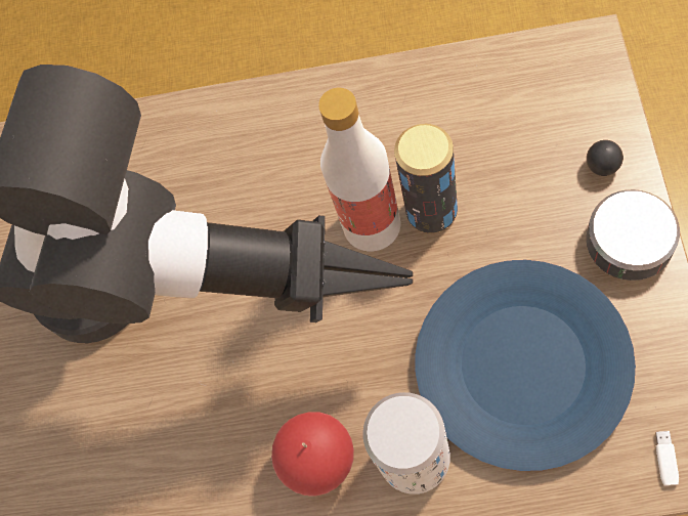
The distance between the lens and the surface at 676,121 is one thousand five hundred seventy-eight millimetres.
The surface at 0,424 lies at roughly eight hundred eighty-nine millimetres from the camera.
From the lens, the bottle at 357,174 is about seven hundred sixty-two millimetres away.
